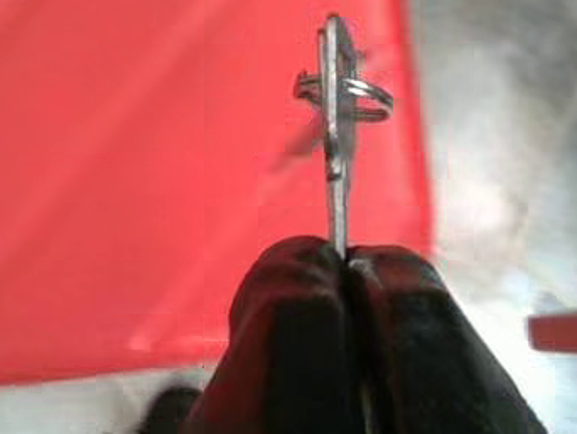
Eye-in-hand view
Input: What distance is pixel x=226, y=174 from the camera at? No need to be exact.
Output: 19 cm
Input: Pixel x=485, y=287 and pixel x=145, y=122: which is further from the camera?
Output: pixel x=485, y=287
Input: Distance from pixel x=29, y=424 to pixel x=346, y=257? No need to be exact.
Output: 59 cm
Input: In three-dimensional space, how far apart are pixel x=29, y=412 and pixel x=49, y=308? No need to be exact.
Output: 47 cm
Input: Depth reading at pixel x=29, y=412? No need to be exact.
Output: 60 cm
